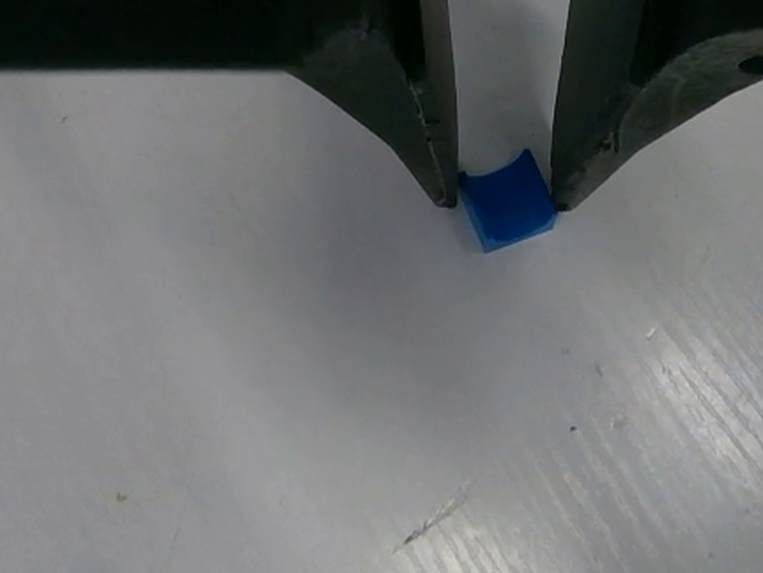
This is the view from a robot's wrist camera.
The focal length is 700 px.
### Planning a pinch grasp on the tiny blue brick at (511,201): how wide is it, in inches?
About 0.7 inches

